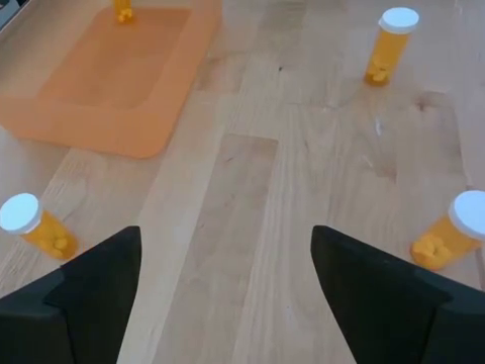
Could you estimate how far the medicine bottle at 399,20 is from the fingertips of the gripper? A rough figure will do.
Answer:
25 centimeters.
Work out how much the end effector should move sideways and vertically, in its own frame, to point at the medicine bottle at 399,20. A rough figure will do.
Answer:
15 centimeters right, then 9 centimeters up.
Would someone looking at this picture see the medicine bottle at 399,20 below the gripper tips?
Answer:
No.
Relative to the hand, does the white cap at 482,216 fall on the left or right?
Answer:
Right.
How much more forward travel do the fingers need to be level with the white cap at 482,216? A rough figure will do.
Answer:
5 centimeters.
